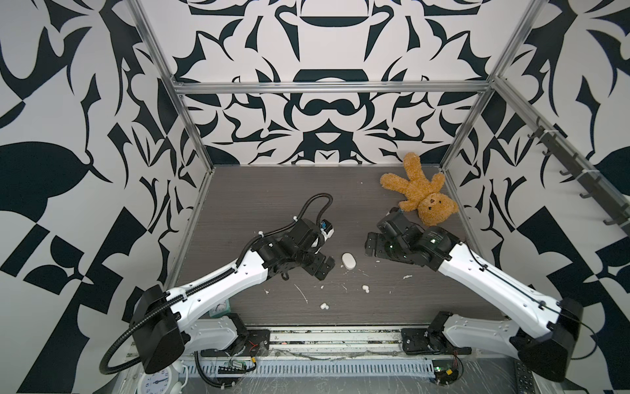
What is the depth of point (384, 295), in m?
0.86
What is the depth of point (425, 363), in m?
0.73
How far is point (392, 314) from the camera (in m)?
0.82
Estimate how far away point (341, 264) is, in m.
0.92
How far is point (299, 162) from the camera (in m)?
1.27
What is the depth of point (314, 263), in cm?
68.2
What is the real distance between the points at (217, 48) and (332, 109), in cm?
47.4
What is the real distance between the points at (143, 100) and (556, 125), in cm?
125.7
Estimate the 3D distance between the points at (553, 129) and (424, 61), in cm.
45.4
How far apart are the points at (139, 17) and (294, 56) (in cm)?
48.4
